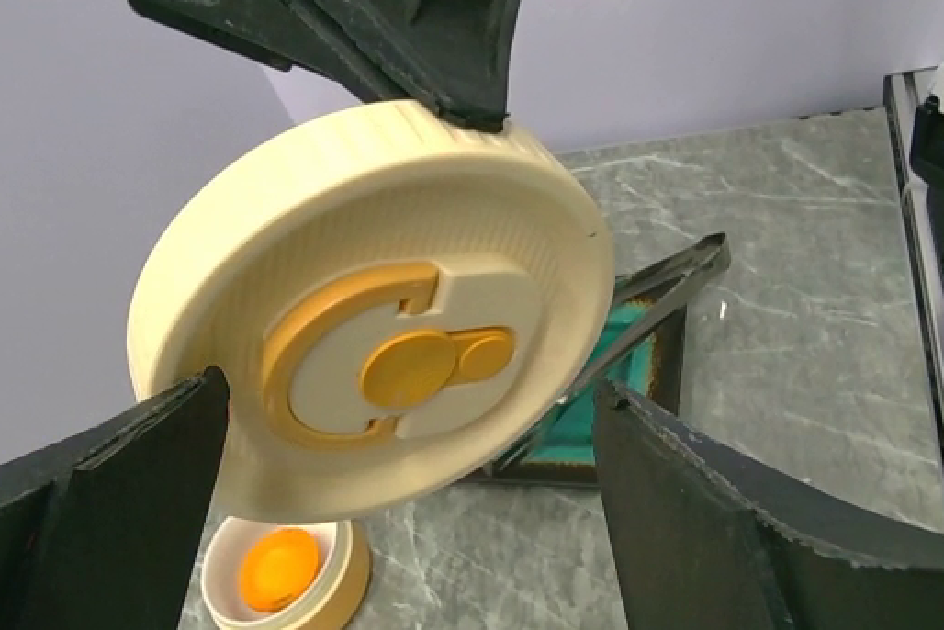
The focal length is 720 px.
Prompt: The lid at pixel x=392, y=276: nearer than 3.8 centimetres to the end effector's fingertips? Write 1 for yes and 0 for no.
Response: 1

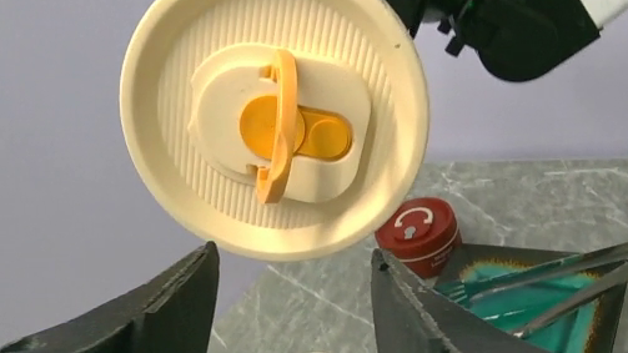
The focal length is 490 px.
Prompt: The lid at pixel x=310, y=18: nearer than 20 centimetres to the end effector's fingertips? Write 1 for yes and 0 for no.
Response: 1

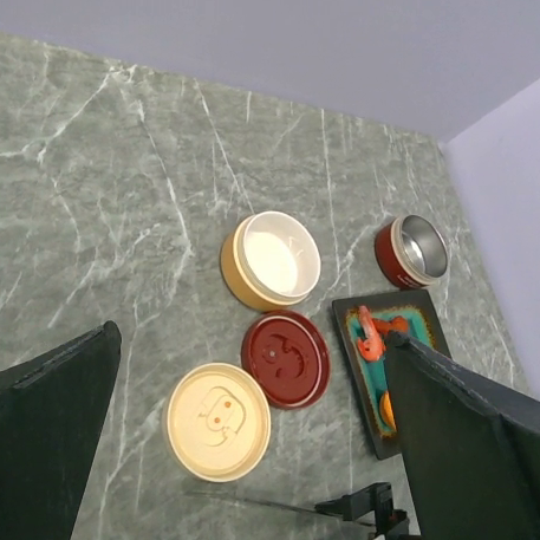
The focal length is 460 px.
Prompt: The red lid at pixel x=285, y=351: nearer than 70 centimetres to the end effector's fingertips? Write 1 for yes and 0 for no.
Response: 1

